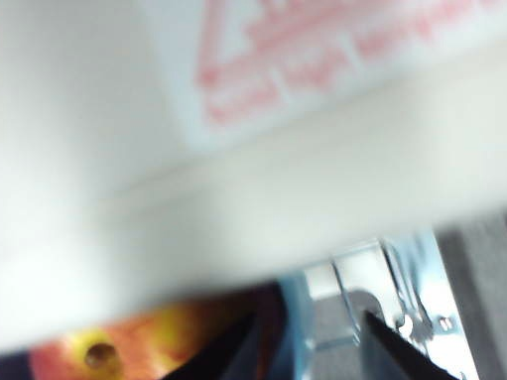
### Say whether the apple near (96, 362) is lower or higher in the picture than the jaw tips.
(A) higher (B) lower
B

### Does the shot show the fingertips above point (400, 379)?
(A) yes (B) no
A

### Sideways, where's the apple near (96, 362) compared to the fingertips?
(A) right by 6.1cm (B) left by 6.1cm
B

